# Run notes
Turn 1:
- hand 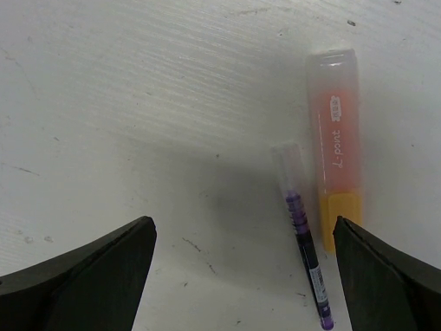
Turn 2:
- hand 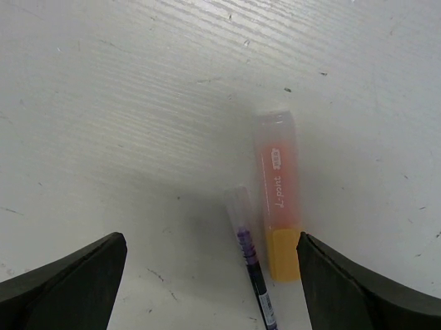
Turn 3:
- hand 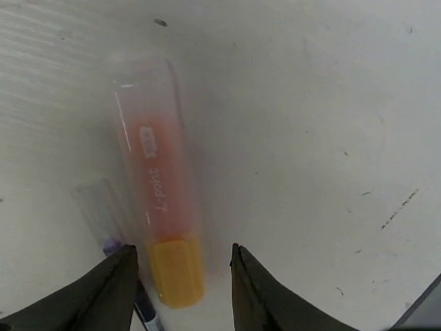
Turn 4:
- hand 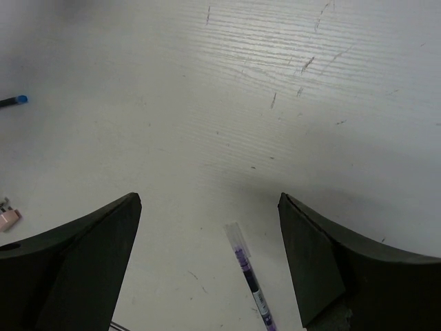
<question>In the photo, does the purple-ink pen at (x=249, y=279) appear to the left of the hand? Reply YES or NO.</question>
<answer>NO</answer>
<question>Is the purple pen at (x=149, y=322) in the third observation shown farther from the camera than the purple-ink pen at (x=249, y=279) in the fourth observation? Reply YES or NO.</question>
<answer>NO</answer>
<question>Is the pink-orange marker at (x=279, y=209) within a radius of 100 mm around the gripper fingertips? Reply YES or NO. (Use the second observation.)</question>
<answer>YES</answer>
